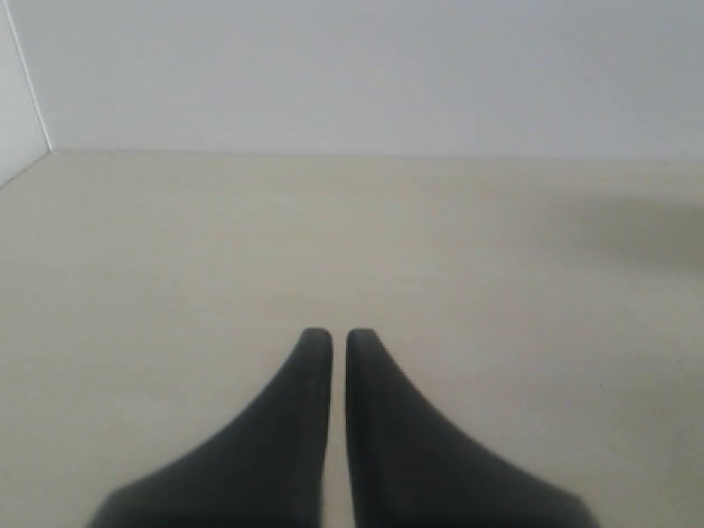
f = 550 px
- So how far away from us is point <482, 365> in this picture, in centimetres?
- In this image, the depth of point <482, 365> is roughly 39 centimetres.
- Is point <69, 101> nearer the camera than point <397, 417> is?
- no
- So how far away from us is point <416, 73> in this picture, in centimetres?
- Looking through the camera, point <416, 73> is about 63 centimetres away.
- Of point <377, 138> and point <690, 238>, which lies nearer to the camera?
- Between point <377, 138> and point <690, 238>, the lens is nearest to point <690, 238>.
- Check whether the distance from the camera to point <435, 67> exceeds 100 centimetres.
- no
- I need the actual distance from point <416, 73> to point <690, 238>, not the on-screen one. Answer in centimetres.
- The distance from point <416, 73> to point <690, 238> is 33 centimetres.
